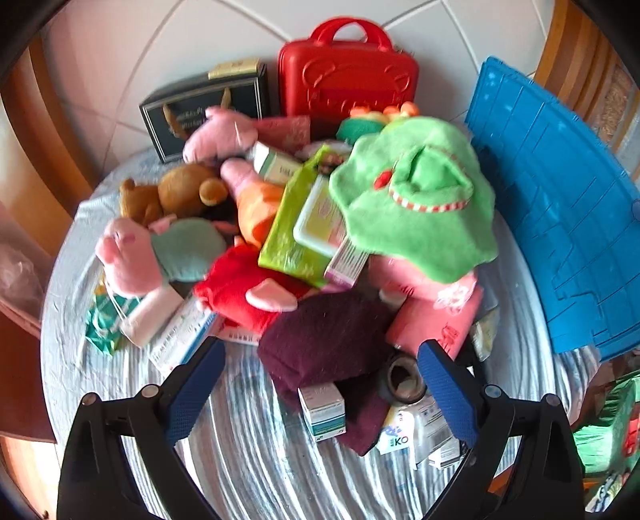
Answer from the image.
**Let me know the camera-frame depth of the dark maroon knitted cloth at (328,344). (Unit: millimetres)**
212

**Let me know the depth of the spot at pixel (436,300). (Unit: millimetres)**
242

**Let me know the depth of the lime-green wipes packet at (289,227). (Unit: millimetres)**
240

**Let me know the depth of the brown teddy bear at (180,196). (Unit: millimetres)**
299

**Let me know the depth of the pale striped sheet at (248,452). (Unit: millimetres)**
230

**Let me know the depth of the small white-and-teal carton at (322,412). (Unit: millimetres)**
209

